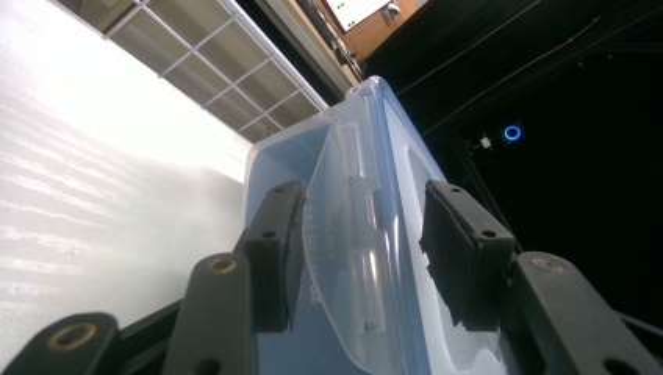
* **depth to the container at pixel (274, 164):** 6.5 inches
